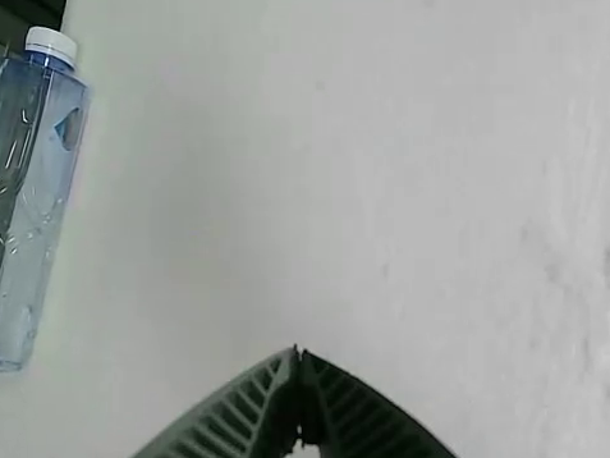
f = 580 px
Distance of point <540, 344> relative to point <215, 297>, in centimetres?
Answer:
My estimate is 19.5cm.
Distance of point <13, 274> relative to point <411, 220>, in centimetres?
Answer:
My estimate is 27.0cm.
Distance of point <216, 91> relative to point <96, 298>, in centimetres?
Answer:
My estimate is 16.3cm.
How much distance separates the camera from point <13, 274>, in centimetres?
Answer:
About 40.1cm.
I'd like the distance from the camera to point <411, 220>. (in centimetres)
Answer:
Looks like 32.9cm.
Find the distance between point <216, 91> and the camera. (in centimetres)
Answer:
Maybe 39.8cm.
